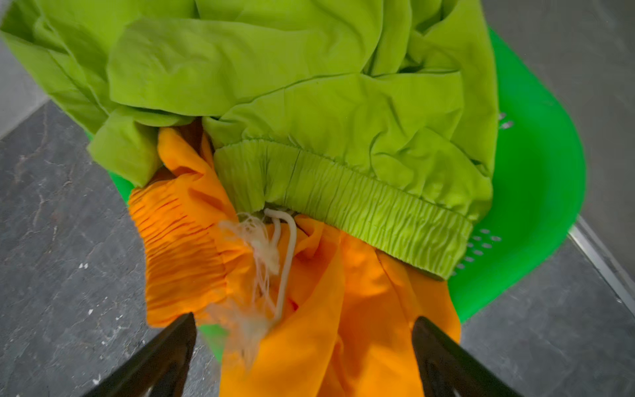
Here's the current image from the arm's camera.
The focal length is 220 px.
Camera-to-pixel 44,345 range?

276 millimetres

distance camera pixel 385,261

166 millimetres

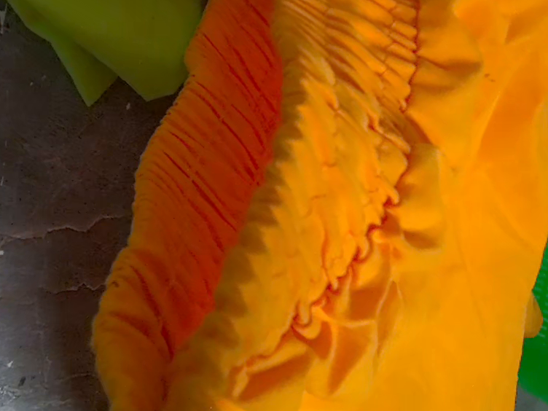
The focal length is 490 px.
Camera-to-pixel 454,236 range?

170 millimetres

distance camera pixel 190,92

133 millimetres

